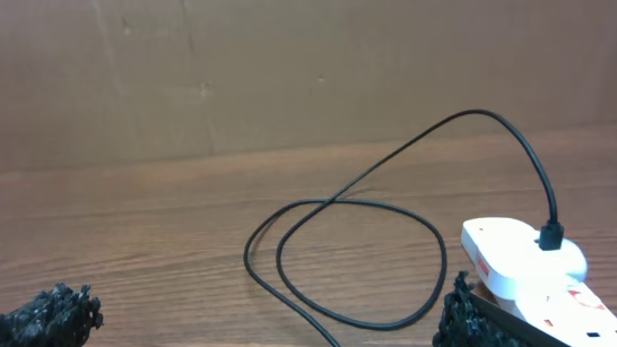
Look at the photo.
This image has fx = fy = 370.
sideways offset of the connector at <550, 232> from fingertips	right by 21 cm
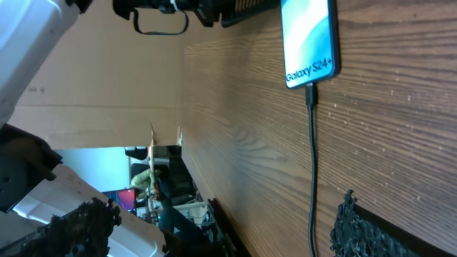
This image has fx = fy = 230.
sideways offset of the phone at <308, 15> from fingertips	right by 8 cm
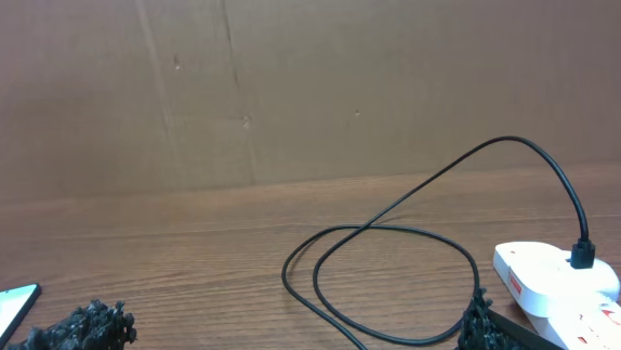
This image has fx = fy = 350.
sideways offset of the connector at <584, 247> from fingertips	right by 22 cm
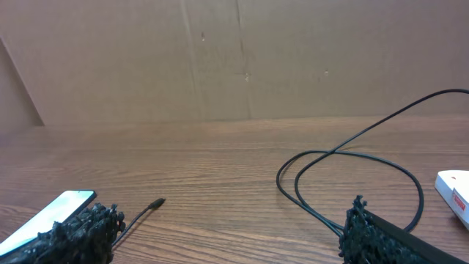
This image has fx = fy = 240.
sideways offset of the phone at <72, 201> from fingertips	left by 29 cm
